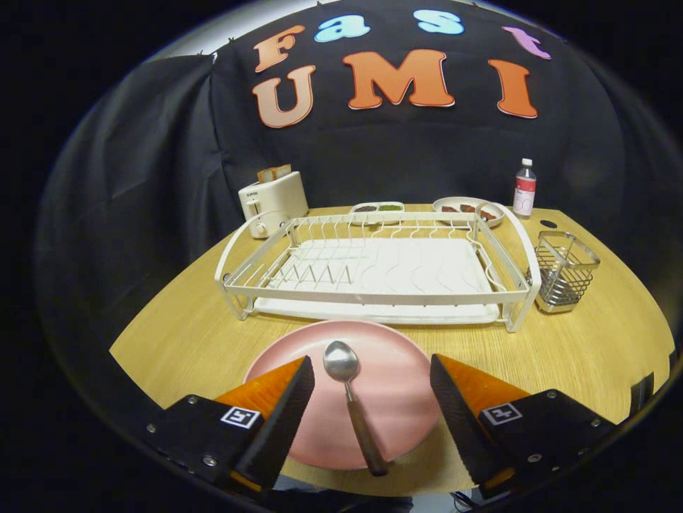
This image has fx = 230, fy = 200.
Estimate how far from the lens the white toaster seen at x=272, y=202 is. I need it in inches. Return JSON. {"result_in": 21.4}
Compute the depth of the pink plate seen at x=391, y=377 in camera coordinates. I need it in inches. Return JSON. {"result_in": 7.8}
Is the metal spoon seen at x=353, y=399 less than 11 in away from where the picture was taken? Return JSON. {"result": true}
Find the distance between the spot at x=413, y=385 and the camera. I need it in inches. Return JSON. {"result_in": 7.2}
